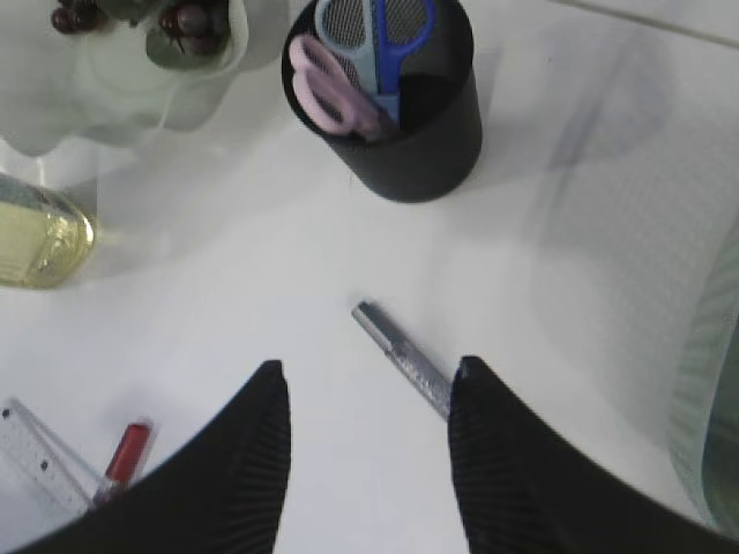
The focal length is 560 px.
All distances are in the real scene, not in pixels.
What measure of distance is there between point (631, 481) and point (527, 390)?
0.064 metres

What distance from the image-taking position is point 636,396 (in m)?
0.286

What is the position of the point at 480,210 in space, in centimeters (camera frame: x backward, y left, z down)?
(-32.1, -6.2, -2.5)

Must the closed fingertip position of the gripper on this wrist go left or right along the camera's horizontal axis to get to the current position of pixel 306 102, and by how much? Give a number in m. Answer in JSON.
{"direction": "left", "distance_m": 0.026}

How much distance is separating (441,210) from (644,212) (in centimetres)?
10.6

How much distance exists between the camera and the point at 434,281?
32.0cm

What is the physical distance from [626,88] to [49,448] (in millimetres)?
406

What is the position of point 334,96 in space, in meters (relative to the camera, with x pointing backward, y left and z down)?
(-0.242, 0.016, -0.068)

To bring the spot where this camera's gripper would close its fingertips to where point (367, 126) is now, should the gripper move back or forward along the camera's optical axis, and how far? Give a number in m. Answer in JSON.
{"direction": "forward", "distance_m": 0.133}

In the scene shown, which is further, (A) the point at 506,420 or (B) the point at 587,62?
(B) the point at 587,62

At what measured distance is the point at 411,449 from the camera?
0.308 m

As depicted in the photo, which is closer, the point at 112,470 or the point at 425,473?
the point at 425,473

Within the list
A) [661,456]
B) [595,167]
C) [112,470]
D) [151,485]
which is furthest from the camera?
[112,470]

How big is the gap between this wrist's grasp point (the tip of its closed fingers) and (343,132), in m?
0.146

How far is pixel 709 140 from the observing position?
296 millimetres

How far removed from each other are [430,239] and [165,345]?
17.7 cm

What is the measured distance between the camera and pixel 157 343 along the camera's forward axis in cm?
35.6

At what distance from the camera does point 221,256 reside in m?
0.355

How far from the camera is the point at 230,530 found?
0.240 feet

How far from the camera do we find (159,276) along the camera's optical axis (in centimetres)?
36.3

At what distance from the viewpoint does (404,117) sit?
12.89 inches

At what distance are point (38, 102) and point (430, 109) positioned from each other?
0.261 meters

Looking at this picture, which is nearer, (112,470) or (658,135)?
(658,135)

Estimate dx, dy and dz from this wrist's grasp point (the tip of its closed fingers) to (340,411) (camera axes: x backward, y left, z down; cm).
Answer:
(-20.0, 1.7, 6.3)

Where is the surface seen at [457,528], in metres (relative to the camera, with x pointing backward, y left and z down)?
(-0.297, -0.045, 0.142)

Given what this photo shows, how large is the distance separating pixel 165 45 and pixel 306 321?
21.2cm

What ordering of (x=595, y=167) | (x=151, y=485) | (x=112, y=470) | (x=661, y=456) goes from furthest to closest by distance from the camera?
(x=112, y=470) > (x=595, y=167) > (x=661, y=456) > (x=151, y=485)
